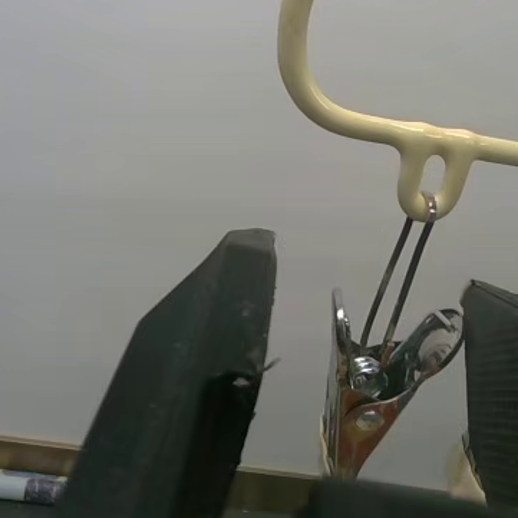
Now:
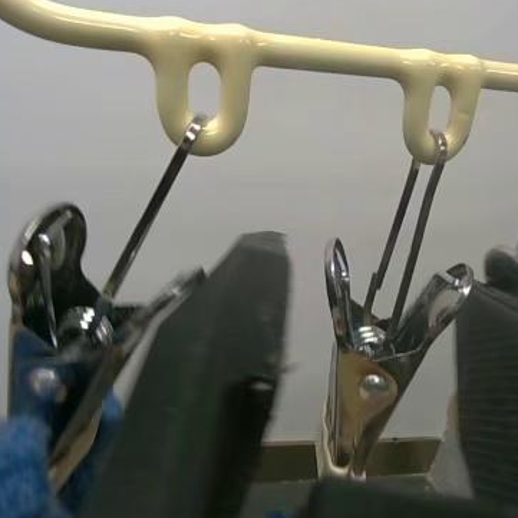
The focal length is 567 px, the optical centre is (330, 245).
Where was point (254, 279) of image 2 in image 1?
on the gripper
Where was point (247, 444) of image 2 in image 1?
on the gripper
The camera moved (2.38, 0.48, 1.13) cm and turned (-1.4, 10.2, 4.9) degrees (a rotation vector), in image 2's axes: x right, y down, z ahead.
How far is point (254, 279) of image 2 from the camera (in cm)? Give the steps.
Same point in image 1: it moves with the camera, so can't triangulate
Depth ≈ 8.3 cm
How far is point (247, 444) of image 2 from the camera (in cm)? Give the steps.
Same point in image 1: it moves with the camera, so can't triangulate
Depth ≈ 6.8 cm
